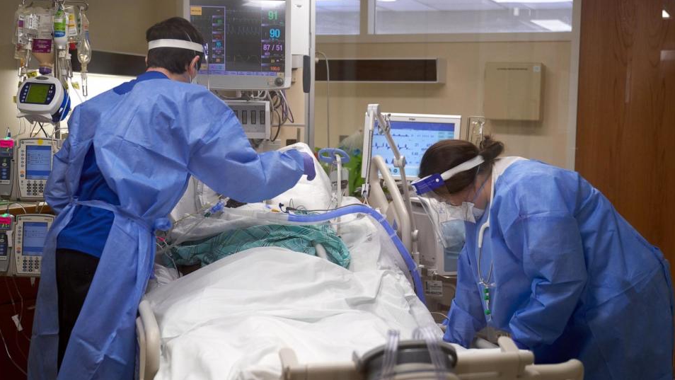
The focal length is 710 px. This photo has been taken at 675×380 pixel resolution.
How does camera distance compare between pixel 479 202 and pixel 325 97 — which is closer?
pixel 479 202

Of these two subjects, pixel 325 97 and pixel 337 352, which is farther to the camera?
pixel 325 97

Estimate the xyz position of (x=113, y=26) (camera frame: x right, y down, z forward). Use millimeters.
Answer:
(-1560, -1138, 4968)

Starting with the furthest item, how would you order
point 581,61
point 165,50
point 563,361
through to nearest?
point 581,61, point 165,50, point 563,361

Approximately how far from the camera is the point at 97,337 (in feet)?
7.25

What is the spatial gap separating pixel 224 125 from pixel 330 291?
658 millimetres

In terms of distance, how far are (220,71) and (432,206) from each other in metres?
1.38

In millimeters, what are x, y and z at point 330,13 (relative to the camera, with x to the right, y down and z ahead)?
(-56, -1322, 5351)

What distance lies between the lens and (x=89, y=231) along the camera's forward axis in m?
2.33

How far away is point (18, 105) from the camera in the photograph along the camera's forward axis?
2.99 meters

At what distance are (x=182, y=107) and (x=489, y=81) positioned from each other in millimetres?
2982

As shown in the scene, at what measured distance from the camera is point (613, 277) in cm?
191

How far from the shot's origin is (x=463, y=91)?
497 cm

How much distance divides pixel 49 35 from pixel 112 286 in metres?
1.53

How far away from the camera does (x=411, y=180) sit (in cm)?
386

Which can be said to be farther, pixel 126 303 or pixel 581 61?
pixel 581 61

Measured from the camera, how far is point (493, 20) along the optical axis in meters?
4.82

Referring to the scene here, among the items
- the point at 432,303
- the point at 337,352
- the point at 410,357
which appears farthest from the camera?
the point at 432,303

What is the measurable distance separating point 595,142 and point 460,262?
7.71 ft

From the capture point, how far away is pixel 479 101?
16.1 feet

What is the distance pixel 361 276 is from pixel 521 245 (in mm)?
660

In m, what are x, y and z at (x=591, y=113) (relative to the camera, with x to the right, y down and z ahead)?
(1.54, -0.46, 4.32)

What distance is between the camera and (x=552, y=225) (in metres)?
1.81
